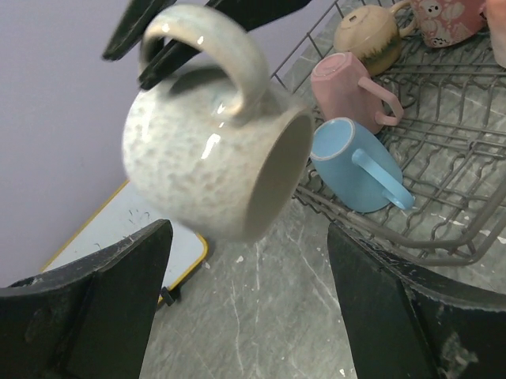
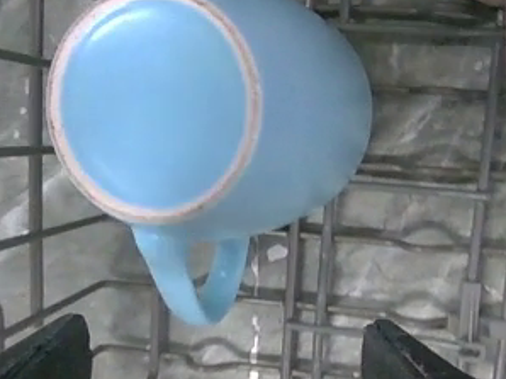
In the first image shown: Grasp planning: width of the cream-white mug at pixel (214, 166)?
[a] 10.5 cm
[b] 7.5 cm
a
